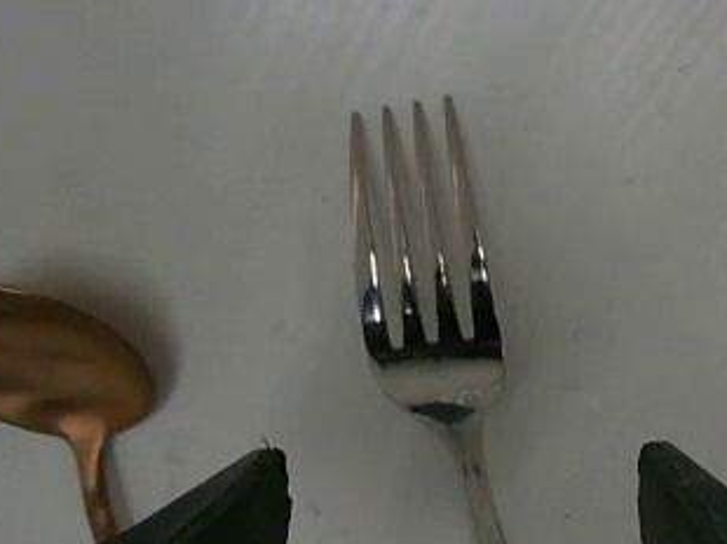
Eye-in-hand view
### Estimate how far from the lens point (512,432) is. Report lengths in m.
0.198 m

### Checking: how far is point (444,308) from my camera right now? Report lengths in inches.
7.1 in

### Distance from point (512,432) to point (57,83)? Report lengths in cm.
11.6 cm

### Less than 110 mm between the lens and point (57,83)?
no

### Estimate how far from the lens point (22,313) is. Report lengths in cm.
19.4 cm

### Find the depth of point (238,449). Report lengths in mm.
214 mm

